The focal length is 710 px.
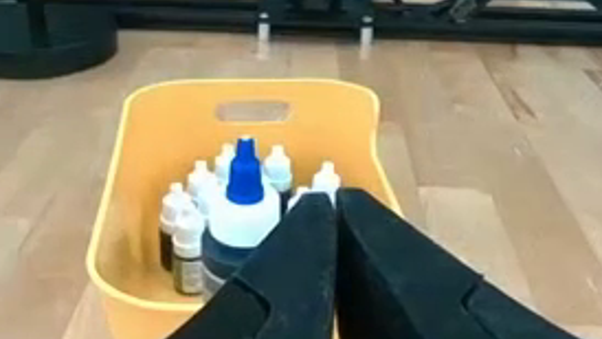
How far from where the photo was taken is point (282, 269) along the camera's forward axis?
78mm

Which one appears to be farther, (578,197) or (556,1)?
(556,1)

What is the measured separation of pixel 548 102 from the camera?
0.624 m

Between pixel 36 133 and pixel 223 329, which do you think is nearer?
pixel 223 329

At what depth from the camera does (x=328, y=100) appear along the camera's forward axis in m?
0.420

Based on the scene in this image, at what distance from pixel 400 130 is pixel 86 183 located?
24.2 centimetres

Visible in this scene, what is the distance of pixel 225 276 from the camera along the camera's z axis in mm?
277

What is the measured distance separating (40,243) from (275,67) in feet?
1.066

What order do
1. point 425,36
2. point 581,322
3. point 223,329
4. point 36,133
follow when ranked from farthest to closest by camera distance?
point 425,36 → point 36,133 → point 581,322 → point 223,329

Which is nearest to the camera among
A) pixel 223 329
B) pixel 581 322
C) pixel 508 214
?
pixel 223 329

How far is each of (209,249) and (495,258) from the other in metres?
0.204

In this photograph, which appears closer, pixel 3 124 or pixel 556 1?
pixel 3 124

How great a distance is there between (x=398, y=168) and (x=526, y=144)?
0.114 metres

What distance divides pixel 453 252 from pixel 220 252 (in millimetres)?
192

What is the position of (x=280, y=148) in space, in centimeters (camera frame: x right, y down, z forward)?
(-1.2, -1.2, 39.5)

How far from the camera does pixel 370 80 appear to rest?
0.654m

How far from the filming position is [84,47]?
0.641 meters

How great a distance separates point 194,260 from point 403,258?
11.52 inches

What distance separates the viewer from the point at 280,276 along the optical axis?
0.249ft

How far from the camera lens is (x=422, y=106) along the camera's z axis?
1.993ft

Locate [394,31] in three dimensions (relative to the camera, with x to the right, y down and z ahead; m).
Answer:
(0.100, -0.149, 0.765)

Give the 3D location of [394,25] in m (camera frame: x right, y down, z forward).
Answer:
(0.099, -0.155, 0.759)

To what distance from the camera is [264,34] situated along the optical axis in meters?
0.743
